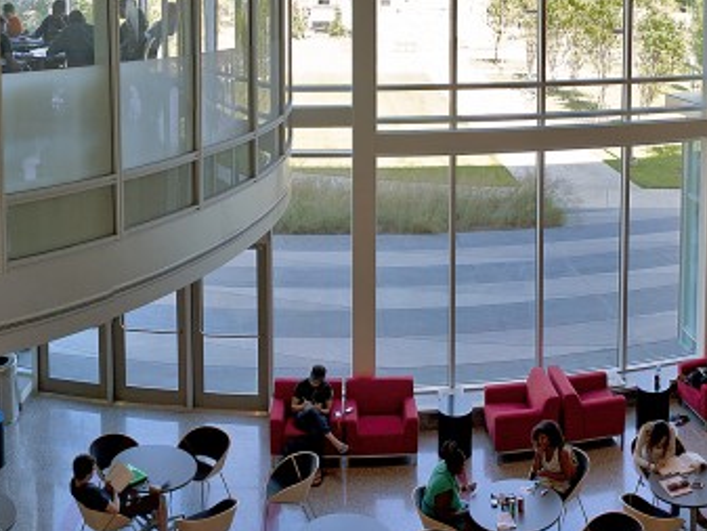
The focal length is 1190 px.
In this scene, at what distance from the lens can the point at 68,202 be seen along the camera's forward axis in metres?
7.57

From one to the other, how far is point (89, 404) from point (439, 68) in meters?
5.89

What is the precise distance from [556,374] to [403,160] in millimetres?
3047

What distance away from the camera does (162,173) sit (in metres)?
8.33

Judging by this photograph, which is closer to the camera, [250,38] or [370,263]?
[250,38]

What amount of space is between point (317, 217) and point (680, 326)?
5127 mm

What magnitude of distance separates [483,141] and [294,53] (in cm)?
246

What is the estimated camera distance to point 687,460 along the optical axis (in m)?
11.1

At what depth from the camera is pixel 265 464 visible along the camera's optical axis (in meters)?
12.8

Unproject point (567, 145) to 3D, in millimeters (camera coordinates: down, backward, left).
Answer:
(-1443, -14530, -2513)

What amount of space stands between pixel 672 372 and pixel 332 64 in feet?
19.5

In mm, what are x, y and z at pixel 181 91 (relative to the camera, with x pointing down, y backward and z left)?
(-1265, -8503, 1255)

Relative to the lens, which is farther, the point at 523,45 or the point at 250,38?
the point at 523,45

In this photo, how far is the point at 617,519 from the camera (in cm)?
1022

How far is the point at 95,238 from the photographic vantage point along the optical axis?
7791 mm

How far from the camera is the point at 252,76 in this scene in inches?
388

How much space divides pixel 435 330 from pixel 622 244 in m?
2.65

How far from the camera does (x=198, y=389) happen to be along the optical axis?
47.2 ft

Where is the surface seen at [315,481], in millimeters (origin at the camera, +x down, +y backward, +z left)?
(2038, -11453, 386)

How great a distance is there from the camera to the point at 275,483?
11103 millimetres
